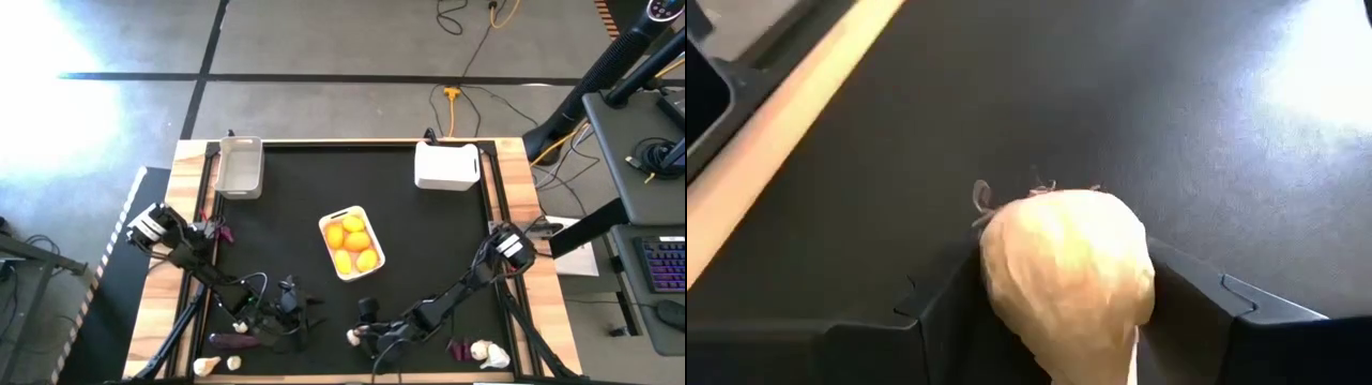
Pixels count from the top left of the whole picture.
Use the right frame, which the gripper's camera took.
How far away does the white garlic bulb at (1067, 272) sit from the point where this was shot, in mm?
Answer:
~78 mm
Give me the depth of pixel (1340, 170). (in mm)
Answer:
~162 mm
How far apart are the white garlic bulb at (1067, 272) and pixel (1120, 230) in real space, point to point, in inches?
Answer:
~0.7 in
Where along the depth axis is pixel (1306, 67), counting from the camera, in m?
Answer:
~0.204 m
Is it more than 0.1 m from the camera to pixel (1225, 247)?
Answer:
Yes
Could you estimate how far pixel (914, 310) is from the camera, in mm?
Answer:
~61 mm
